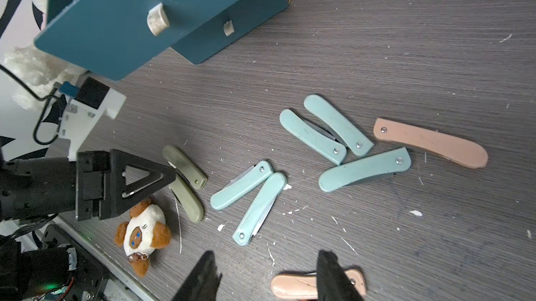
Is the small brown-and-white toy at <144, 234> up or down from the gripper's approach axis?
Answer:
down
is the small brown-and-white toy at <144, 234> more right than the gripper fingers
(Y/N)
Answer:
N.
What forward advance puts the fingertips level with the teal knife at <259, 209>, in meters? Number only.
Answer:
0.158
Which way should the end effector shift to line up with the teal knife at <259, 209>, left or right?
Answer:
left
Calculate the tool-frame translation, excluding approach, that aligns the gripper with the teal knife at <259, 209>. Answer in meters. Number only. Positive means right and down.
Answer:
-0.019, 0.129
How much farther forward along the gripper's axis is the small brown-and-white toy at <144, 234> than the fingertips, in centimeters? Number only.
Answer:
16.4
